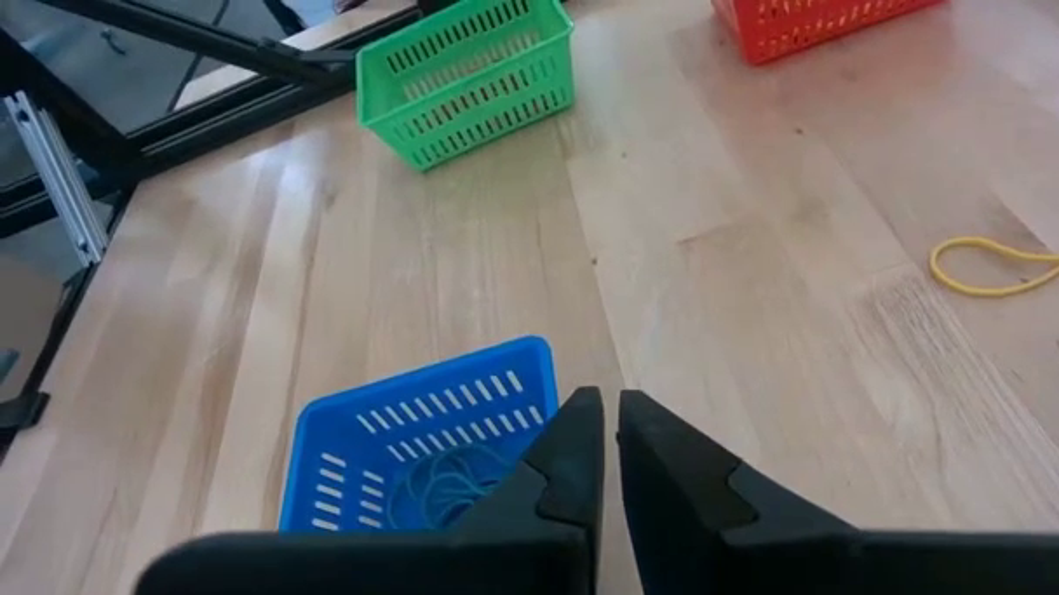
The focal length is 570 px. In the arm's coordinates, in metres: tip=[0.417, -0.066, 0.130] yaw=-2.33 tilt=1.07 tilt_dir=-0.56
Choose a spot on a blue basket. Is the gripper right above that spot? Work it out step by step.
Blue basket: pixel (474, 401)
Spot straight below the gripper: (708, 578)
Error right in the picture: about -0.082 m
Error up in the picture: about 0.069 m
Picture right, in the arm's axes = (cos(yaw), sin(yaw)) = (cos(-2.33), sin(-2.33)) = (-0.688, -0.725)
Picture up, in the arm's axes = (-sin(yaw), cos(yaw)) = (0.725, -0.688)
Move = error right * picture right + error up * picture up = -0.082 * (-0.688, -0.725) + 0.069 * (0.725, -0.688) = (0.106, 0.012) m
Goal = tip + move = (0.417, -0.066) + (0.106, 0.012) = (0.523, -0.054) m
Distance to move = sqrt(0.106^2 + 0.012^2) = 0.107 m
Lined up (within 0.02 m)? 0.107 >= 0.02, so no
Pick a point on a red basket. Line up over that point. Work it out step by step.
Red basket: pixel (779, 26)
Spot straight below the gripper: (708, 578)
Error right in the picture: about 0.095 m
Error up in the picture: about 0.290 m
Picture right, in the arm's axes = (cos(yaw), sin(yaw)) = (cos(-2.33), sin(-2.33)) = (-0.688, -0.725)
Picture up, in the arm's axes = (-sin(yaw), cos(yaw)) = (0.725, -0.688)
Move = error right * picture right + error up * picture up = 0.095 * (-0.688, -0.725) + 0.290 * (0.725, -0.688) = (0.145, -0.268) m
Goal = tip + move = (0.417, -0.066) + (0.145, -0.268) = (0.562, -0.334) m
Distance to move = sqrt(0.145^2 + (-0.268)^2) = 0.305 m
Lined up before moving (within 0.02 m)? 0.305 >= 0.02, so no
